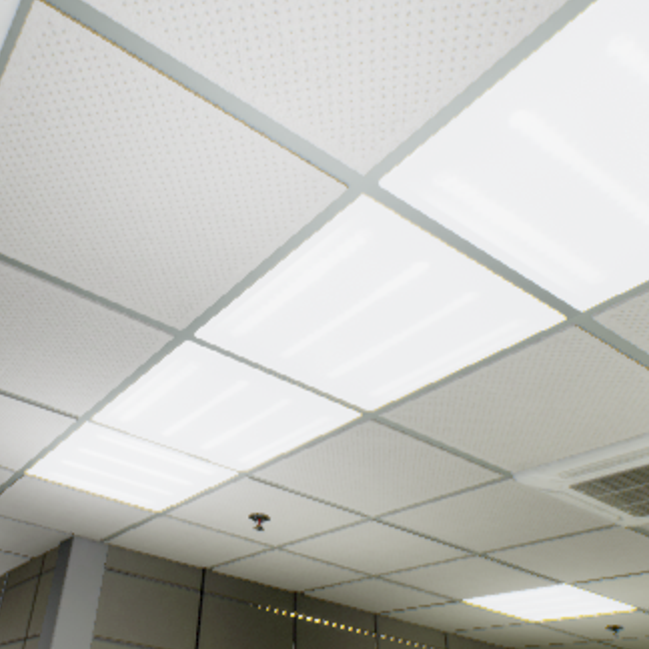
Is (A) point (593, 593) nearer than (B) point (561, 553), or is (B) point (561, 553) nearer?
(B) point (561, 553)

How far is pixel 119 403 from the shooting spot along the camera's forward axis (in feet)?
9.67

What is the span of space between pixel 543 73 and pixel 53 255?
5.02 ft

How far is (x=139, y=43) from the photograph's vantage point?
149 centimetres

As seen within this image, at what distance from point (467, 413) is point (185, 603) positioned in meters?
3.36

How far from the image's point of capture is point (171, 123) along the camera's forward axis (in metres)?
1.66

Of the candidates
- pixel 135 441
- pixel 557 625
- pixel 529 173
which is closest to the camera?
pixel 529 173

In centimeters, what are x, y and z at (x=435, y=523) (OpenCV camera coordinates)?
(66, 126, 424)

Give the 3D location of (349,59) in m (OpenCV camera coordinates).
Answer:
(0.04, -0.62, 1.55)

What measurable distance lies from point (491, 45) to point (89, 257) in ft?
4.41

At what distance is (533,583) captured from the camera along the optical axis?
532 cm

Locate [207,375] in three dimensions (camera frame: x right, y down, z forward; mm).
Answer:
(-523, 222, 2734)

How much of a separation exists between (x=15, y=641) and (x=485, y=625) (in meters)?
4.48

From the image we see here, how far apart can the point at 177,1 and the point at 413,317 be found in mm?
1376

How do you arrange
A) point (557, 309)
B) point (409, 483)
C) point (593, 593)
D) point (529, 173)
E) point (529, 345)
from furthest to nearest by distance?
point (593, 593) → point (409, 483) → point (529, 345) → point (557, 309) → point (529, 173)

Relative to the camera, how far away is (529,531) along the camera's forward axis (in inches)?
170

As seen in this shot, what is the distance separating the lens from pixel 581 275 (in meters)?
2.23

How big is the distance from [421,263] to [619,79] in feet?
2.40

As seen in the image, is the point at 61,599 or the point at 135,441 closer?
the point at 135,441

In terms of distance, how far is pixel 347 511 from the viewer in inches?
162

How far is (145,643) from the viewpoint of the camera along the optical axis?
15.6ft

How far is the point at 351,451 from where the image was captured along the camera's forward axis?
3.36 meters
